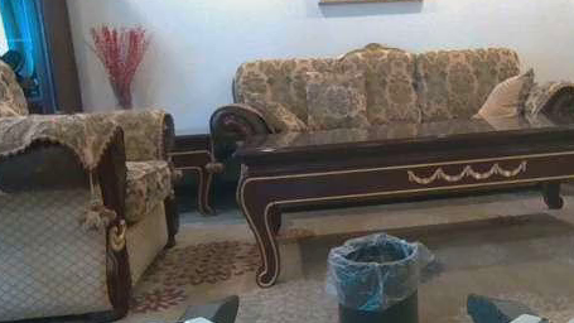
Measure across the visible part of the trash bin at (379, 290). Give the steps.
Physical size: about 20.9 cm
Edge pixels: (334, 290), (416, 290)
Size in the image = 416 - 334 = 82 px
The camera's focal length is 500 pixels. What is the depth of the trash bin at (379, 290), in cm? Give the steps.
Depth = focal length * physical size / size in the image = 500 * 20.9 / 82 = 127.4 cm
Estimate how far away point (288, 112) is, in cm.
309.6
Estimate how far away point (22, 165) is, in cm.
135.0
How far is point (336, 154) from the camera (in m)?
1.775
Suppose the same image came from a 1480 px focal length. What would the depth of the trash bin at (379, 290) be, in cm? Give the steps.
Depth = focal length * physical size / size in the image = 1480 * 20.9 / 82 = 377.2 cm
